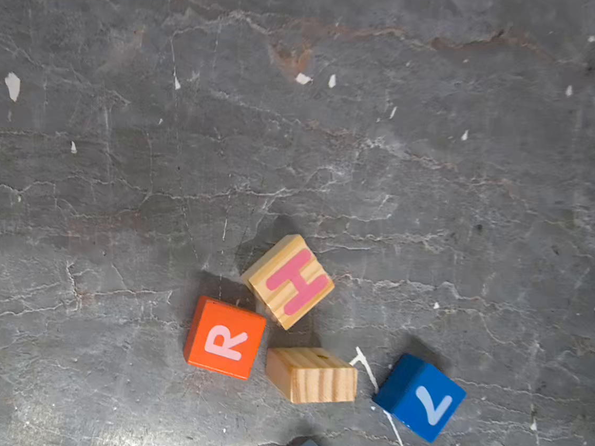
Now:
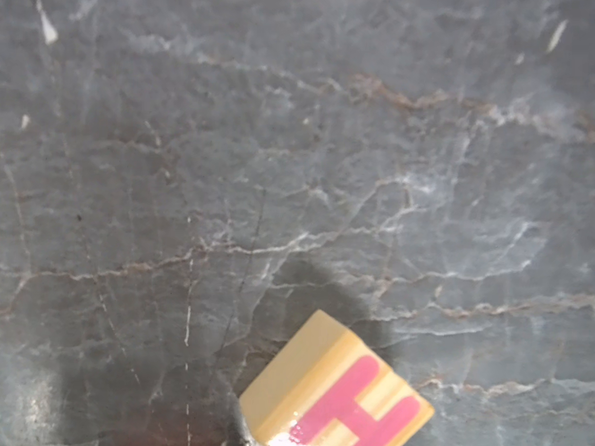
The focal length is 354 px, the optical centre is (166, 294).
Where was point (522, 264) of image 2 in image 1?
[387, 215]
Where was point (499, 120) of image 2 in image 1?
[371, 145]
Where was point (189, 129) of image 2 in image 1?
[233, 133]
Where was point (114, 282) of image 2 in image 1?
[191, 202]
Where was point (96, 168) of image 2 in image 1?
[190, 146]
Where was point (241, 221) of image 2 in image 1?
[254, 178]
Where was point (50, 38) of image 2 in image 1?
[177, 87]
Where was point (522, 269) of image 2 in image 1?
[387, 218]
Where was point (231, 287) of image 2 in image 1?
[248, 211]
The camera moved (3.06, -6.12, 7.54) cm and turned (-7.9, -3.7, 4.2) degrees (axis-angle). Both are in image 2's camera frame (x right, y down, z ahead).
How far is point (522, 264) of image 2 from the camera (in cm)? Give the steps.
Match in image 1: (387, 215)
Lens distortion: small
Corrected for the turn = (387, 215) rotated by (7.9, 3.7, -4.2) degrees = (423, 138)
Disparity in y = 138 - 264 = -126 px
Pixels from centre = 138 - 294 = -156 px
Depth = (focal length * move down - pixels from centre * move ahead) / disparity = (354 * (-6.12) - (-156) * 7.54) / (-126) = (-2166.48 - (-1176.24)) / (-126) = -990.24 / (-126) = 7.9 cm
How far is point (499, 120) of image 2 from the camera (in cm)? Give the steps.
Match in image 1: (371, 145)
Lens distortion: small, but non-square pixels can throw off triangulation
Depth: about 7.7 cm
